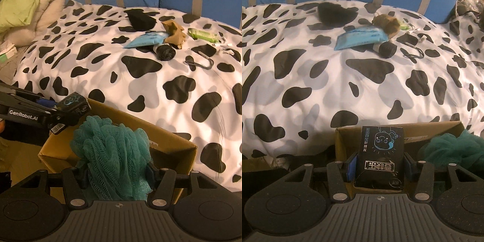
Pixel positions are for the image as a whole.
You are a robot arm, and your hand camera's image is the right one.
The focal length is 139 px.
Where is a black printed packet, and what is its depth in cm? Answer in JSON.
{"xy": [382, 149], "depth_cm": 14.1}
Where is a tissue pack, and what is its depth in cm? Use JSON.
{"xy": [382, 158], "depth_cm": 13.6}
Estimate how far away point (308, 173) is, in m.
0.08
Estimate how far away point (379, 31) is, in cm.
28.2
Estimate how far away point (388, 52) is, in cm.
30.0
